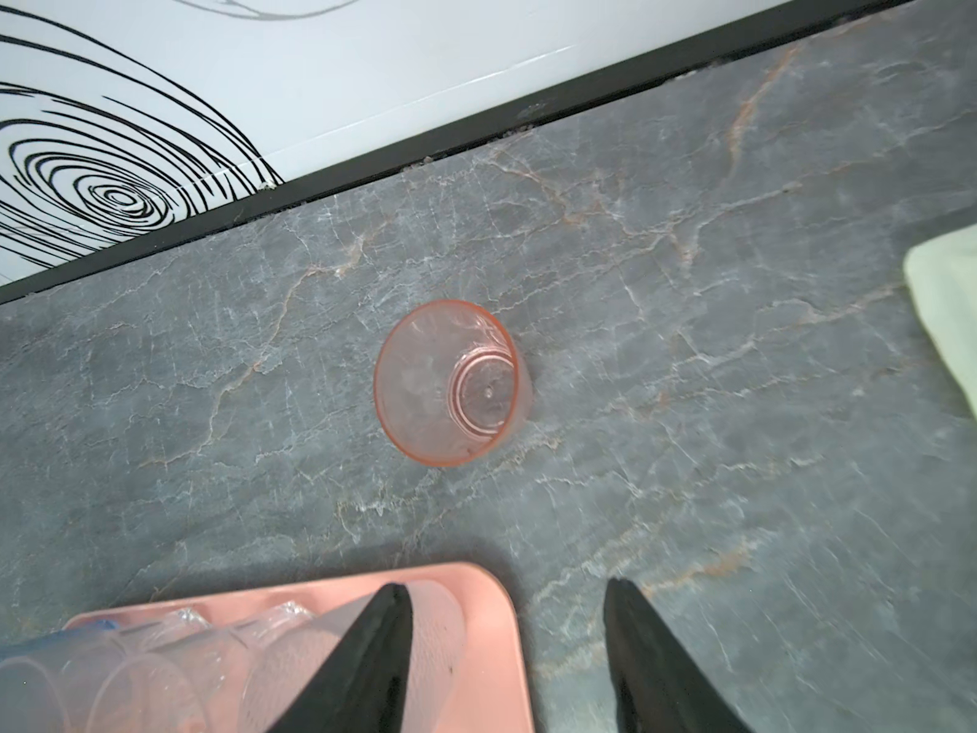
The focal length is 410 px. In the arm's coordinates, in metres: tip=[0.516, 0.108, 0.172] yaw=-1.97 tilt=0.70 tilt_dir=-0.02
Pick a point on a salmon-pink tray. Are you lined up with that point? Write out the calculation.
Salmon-pink tray: at (488, 708)
Going straight down, the gripper lands at: (581, 503)
Offset right in the image ≈ -0.057 m
Offset up in the image ≈ -0.109 m
Image right, in the arm's axes = (cos(yaw), sin(yaw)) = (cos(-1.97), sin(-1.97)) = (-0.389, -0.921)
Image up, in the arm's axes = (-sin(yaw), cos(yaw)) = (0.921, -0.389)
Move = offset right × image right + offset up × image up = -0.057 × (-0.389, -0.921) + (-0.109) × (0.921, -0.389) = (-0.078, 0.095) m
Target = tip + move = (0.516, 0.108) + (-0.078, 0.095) = (0.438, 0.203) m
Distance to move = √((-0.078)² + 0.095²) = 0.123 m
Lined up (within 0.02 m)? 0.123 ≥ 0.02, so no
